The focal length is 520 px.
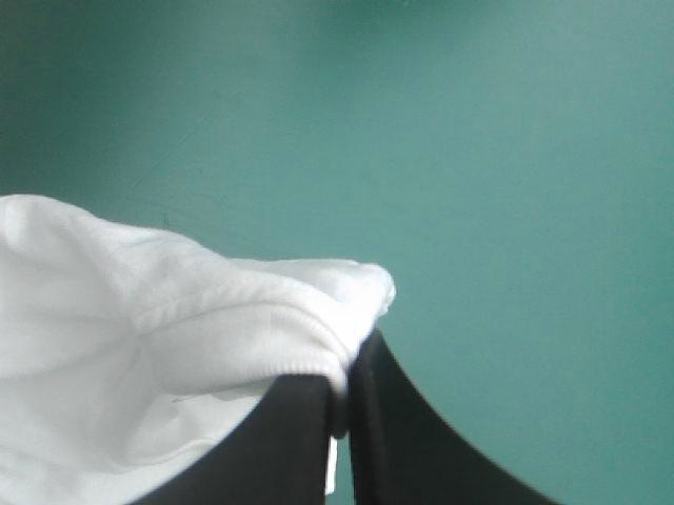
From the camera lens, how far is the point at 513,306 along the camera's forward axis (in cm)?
35.4

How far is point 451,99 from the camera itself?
386mm

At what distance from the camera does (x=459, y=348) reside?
0.34m

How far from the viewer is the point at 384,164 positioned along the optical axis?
35.7 cm

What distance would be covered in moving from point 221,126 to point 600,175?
286 millimetres

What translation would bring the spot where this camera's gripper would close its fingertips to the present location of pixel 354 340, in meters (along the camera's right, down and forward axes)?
(0.003, -0.009, -0.013)

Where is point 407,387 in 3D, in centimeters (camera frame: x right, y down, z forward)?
(1.3, 2.8, 9.2)

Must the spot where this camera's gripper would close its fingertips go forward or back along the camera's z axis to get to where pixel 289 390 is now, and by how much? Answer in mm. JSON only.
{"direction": "back", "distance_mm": 33}

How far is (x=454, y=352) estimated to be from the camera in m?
0.33

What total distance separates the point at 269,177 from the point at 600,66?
0.30 meters

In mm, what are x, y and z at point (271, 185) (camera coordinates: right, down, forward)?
(-41, -27, 330)

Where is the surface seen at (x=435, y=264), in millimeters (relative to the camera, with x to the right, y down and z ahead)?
(67, 24, 347)

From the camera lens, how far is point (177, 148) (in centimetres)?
32.0

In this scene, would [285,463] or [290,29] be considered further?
[290,29]

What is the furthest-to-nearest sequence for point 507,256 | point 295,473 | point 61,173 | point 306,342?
point 507,256 > point 61,173 > point 306,342 > point 295,473

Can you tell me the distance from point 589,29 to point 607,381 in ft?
0.94

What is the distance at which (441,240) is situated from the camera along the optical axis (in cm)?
35.3

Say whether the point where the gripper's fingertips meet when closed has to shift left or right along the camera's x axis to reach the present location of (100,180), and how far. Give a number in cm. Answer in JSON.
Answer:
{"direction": "left", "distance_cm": 13.7}

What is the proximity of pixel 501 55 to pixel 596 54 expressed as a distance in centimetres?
9.0

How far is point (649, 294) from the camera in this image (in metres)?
0.39

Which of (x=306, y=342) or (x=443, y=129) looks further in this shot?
(x=443, y=129)

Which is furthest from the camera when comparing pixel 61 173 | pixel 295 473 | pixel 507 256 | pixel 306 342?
pixel 507 256

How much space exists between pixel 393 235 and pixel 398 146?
65 mm

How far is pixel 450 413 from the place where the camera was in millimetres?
322

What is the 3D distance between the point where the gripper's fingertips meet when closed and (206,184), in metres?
0.22

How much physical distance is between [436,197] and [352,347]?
26.7 cm

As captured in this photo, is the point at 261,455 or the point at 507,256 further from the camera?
the point at 507,256
